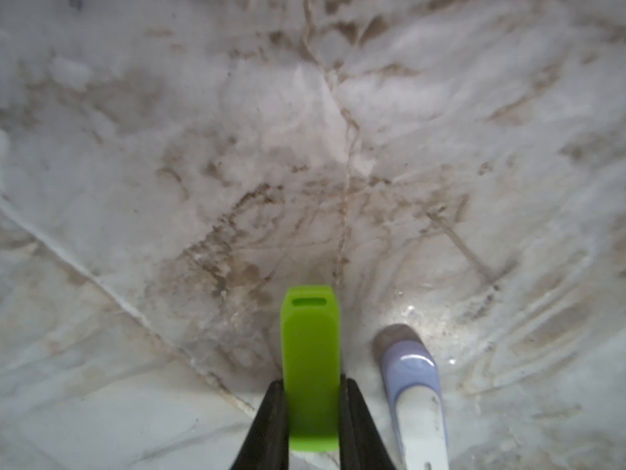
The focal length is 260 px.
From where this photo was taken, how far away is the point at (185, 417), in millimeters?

102 millimeters.

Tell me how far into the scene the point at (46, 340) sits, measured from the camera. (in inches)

3.8 inches or so.

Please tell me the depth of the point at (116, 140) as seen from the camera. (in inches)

I'd say 3.1 inches.

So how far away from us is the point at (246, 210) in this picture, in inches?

It's about 3.3 inches away.

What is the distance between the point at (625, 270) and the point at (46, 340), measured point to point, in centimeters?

roughly 20.2 centimeters

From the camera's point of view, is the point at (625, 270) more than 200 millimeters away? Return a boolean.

False

